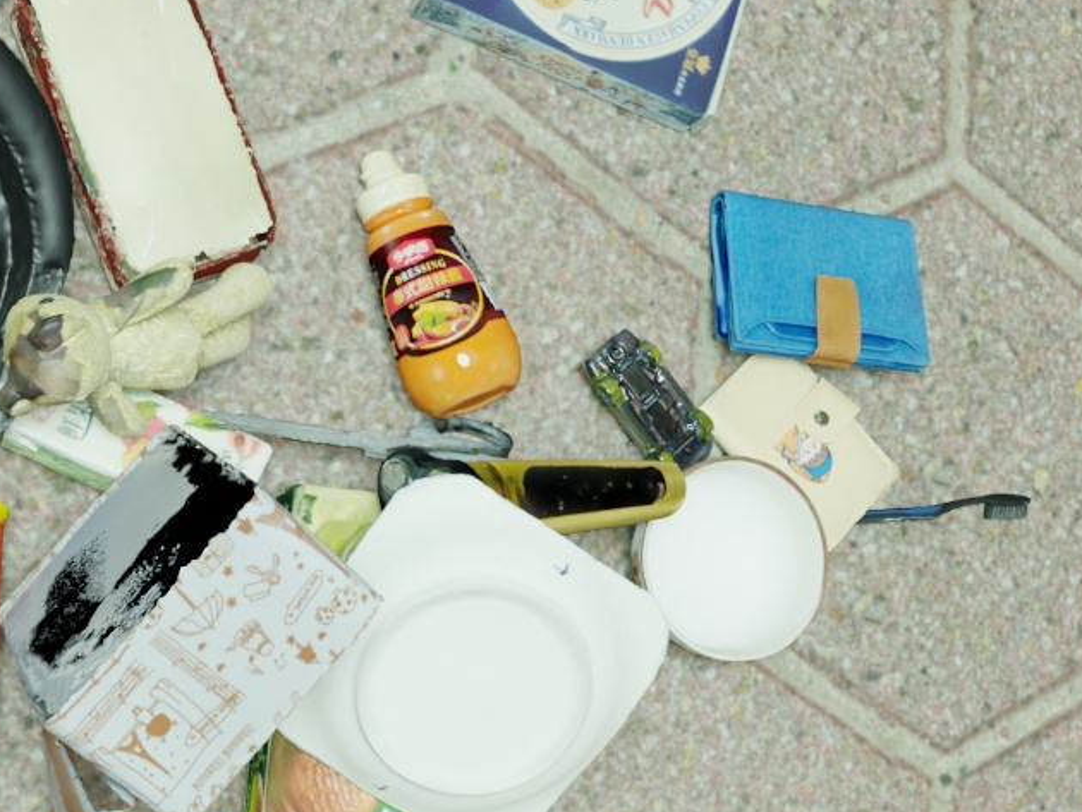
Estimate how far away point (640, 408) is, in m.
0.885
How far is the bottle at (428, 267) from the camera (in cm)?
85.5
